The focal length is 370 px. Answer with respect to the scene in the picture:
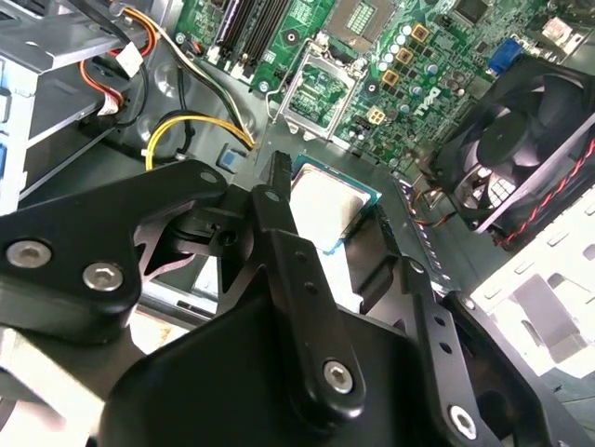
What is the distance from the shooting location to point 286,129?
292mm

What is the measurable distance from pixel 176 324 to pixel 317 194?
5.46 inches

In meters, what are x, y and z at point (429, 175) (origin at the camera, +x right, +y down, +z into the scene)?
(0.110, -0.038, 0.304)

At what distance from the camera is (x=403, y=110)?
300 mm

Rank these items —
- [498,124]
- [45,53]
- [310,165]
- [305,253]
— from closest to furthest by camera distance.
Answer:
[305,253]
[310,165]
[45,53]
[498,124]

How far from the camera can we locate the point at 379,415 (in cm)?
6.8

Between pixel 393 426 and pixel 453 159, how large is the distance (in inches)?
8.97

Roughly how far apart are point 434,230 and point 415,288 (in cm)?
18.8

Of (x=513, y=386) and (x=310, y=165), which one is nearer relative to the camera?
(x=513, y=386)

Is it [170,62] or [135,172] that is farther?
[135,172]

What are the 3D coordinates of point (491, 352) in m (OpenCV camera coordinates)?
(0.054, 0.036, 0.100)

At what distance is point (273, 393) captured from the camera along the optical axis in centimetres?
6.2

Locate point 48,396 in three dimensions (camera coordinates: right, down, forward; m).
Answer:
(-0.042, 0.029, 0.061)

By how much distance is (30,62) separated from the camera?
0.16m

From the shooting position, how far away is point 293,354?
0.07m

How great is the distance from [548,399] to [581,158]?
0.13m

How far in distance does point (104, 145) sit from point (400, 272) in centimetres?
31.1

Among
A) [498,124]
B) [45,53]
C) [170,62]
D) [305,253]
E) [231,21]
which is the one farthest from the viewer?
[170,62]

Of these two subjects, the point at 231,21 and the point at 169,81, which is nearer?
the point at 231,21

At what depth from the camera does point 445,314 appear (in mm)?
98

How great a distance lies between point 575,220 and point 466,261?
0.07 metres

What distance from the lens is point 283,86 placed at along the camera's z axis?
0.30 metres

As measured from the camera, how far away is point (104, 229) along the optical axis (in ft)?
0.24
